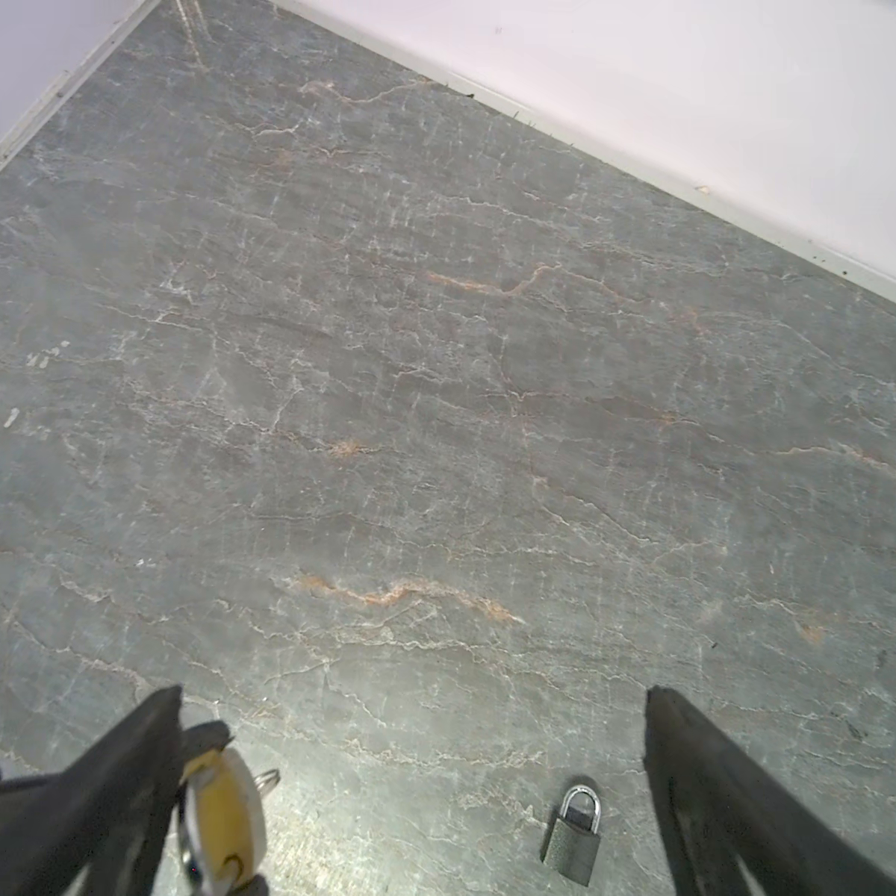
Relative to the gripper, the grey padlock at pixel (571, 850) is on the right.
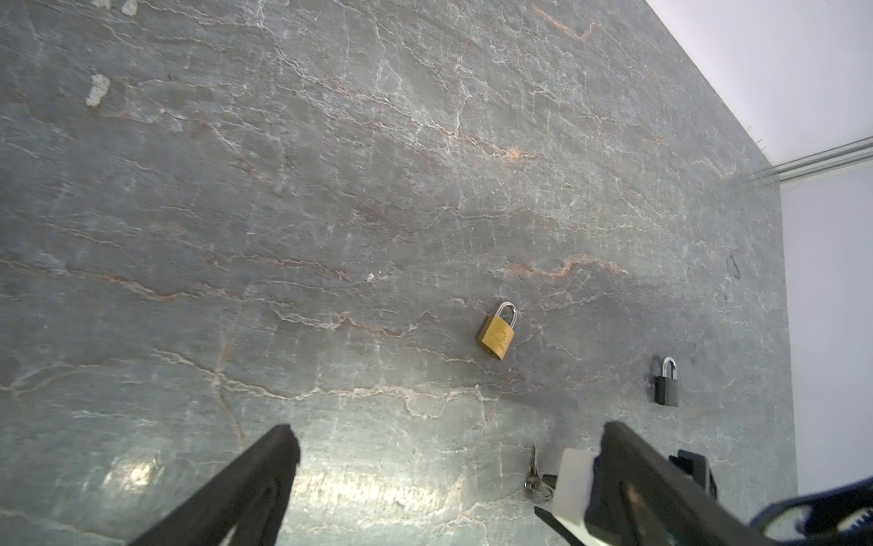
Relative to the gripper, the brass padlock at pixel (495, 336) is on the right.
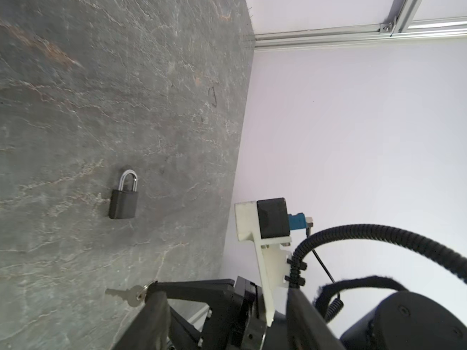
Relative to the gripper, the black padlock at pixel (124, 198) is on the left.
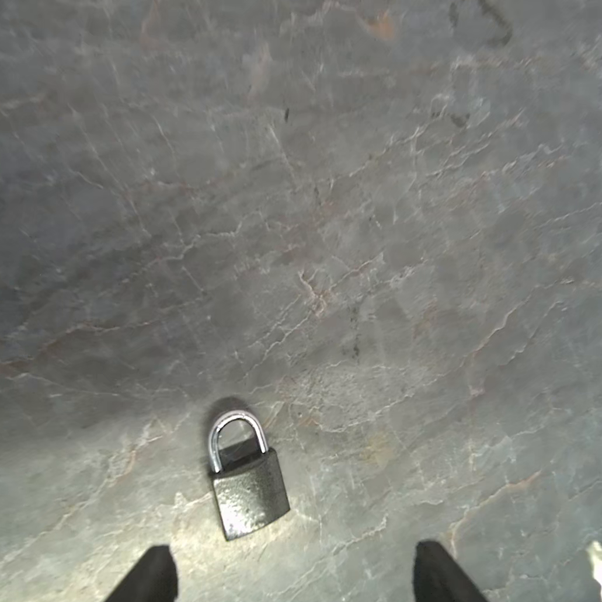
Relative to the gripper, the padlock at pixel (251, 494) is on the left.
